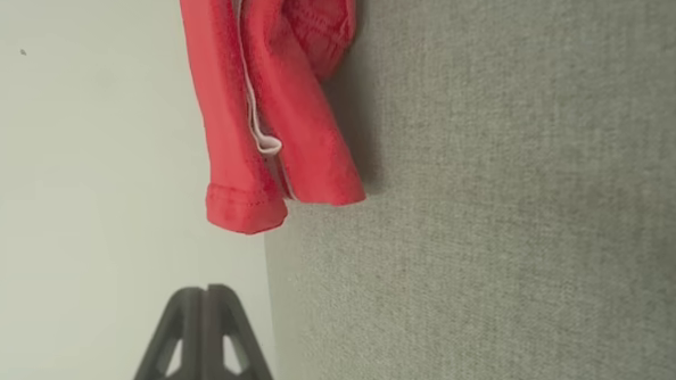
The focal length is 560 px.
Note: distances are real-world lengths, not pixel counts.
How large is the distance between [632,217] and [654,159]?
0.48 inches

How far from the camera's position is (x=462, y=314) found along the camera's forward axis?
17.4 cm

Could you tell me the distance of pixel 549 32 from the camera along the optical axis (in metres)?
0.139

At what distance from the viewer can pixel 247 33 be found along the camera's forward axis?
7.28 inches

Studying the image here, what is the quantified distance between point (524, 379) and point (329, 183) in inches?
3.46

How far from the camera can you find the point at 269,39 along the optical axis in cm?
18.4

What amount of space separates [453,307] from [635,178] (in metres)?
0.073

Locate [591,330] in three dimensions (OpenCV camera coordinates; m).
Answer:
(0.055, 0.031, 0.133)

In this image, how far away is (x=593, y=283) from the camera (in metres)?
0.131

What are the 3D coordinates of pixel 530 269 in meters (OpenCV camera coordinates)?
(0.046, 0.020, 0.148)

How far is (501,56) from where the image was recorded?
0.505ft

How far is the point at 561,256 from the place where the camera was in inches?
5.49

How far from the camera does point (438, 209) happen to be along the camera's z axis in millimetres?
184

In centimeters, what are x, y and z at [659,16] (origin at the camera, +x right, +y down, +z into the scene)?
(5.6, -3.0, 11.4)

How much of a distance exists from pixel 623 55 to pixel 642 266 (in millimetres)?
41

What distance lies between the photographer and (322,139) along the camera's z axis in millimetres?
196
